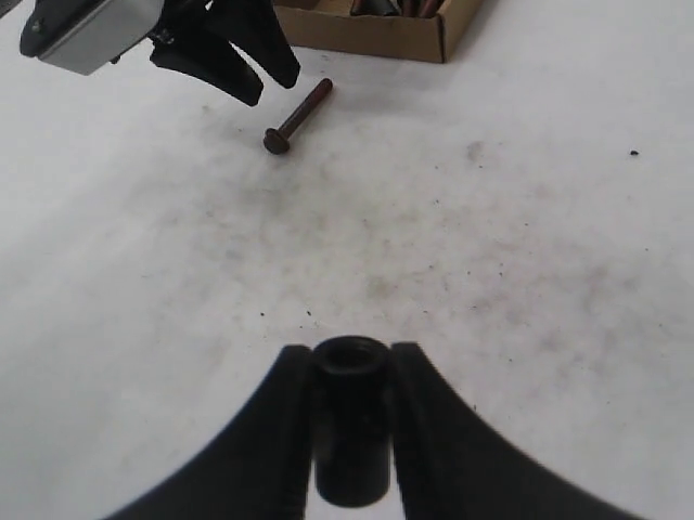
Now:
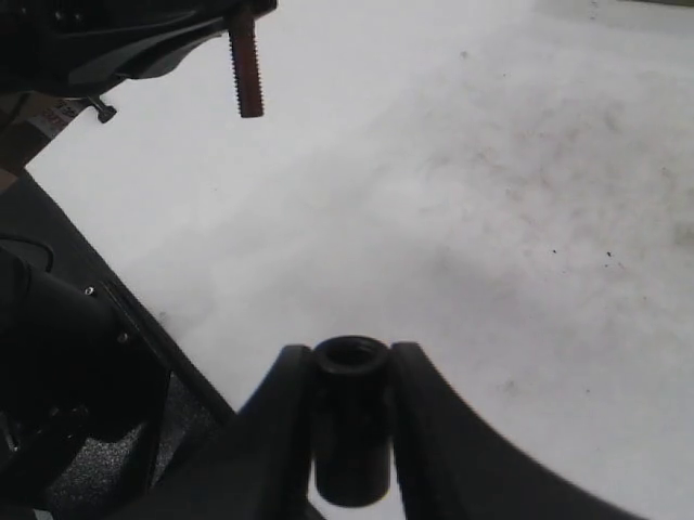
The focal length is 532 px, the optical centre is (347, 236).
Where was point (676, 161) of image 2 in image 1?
[376, 212]
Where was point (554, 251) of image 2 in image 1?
[262, 314]
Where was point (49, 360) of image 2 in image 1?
out of view
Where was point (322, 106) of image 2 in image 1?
[65, 167]
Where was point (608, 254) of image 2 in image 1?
[309, 313]
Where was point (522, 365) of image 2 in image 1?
hidden
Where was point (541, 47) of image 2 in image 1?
[276, 99]
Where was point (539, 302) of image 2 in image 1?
[241, 373]
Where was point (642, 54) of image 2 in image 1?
[359, 105]
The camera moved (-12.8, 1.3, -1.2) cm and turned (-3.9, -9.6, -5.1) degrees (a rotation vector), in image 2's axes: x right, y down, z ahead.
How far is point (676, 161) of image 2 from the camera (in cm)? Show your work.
In image 1: (376, 212)
Lens distortion: small
With the camera's turn undone = (376, 212) rotated by (3.9, 9.6, 5.1) degrees = (471, 181)
Disparity in x = 471 - 676 = -205 px
Pixels from centre = 471 - 347 = 124 px
Depth = (focal length * move right - pixels from centre * move ahead) / disparity = (532 * (-12.8) - 124 * (-1.2)) / (-205) = (-6809.6 - (-148.8)) / (-205) = -6660.8 / (-205) = 32.5 cm
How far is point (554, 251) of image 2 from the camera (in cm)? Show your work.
In image 1: (262, 314)
Lens distortion: small
With the camera's turn undone = (262, 314) rotated by (3.9, 9.6, 5.1) degrees = (347, 273)
Disparity in x = 347 - 554 = -207 px
Pixels from centre = 347 - 347 = 0 px
Depth = (focal length * move right - pixels from centre * move ahead) / disparity = (532 * (-12.8) - 0 * (-1.2)) / (-207) = (-6809.6 - 0) / (-207) = -6809.6 / (-207) = 32.9 cm
